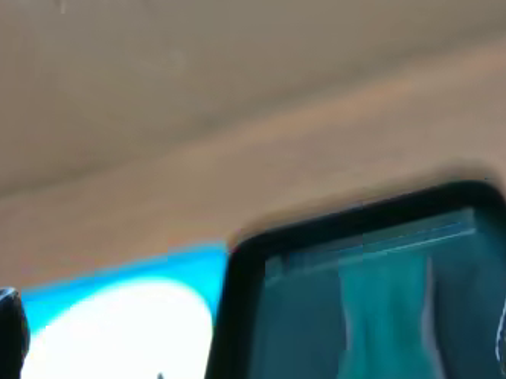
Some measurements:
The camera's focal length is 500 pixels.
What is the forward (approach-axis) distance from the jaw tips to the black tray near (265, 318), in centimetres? around 18.2 centimetres
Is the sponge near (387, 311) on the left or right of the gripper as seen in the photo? right
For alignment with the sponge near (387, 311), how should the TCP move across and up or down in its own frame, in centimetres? 7.7 centimetres right, then 15.3 centimetres down
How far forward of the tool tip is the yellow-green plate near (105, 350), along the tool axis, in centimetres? around 19.4 centimetres
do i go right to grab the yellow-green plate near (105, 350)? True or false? false
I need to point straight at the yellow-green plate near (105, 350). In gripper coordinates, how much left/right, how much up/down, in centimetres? 11.7 centimetres left, then 22.7 centimetres down
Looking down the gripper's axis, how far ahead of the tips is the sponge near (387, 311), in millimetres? around 159 millimetres
